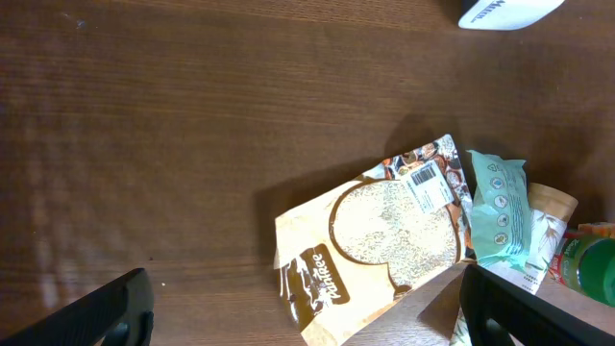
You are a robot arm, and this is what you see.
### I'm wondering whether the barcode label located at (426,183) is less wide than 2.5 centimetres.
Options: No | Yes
No

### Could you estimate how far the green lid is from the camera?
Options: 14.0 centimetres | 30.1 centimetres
30.1 centimetres

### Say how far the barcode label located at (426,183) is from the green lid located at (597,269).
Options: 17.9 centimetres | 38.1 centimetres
17.9 centimetres

